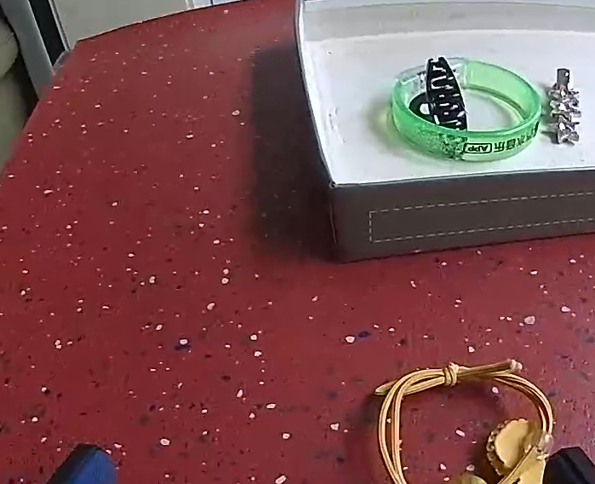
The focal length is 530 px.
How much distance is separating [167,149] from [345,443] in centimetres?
18.7

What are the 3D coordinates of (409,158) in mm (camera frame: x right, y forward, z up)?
(51, 235, 39)

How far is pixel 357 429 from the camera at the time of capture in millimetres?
151

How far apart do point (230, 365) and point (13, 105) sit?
983mm

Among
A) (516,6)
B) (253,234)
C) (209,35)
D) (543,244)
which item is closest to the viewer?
(543,244)

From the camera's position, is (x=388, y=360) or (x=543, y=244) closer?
(x=388, y=360)

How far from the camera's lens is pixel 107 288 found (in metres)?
0.209

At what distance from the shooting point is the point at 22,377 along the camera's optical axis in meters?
0.183

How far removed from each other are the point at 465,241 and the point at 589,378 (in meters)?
0.070

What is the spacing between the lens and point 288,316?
0.184 m

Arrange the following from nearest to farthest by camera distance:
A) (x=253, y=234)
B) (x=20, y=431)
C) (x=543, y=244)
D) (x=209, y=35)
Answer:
(x=20, y=431) → (x=543, y=244) → (x=253, y=234) → (x=209, y=35)

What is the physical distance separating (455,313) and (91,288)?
0.147 m

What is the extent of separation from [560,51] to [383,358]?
26.4cm

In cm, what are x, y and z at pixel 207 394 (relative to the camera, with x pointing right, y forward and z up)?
(-3.0, 16.6, -5.0)

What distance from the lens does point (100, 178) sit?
0.878 feet

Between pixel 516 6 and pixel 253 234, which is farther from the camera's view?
pixel 516 6

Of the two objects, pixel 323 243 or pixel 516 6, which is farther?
pixel 516 6

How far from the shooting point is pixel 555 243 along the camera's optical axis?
192 millimetres

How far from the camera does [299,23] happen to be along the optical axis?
28.4 centimetres

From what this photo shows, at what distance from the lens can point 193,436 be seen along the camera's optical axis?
0.156 metres

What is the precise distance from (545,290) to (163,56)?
1.033ft

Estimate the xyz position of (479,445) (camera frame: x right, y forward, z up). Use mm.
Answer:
(54, 140, -59)

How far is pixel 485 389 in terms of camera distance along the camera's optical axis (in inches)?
6.03
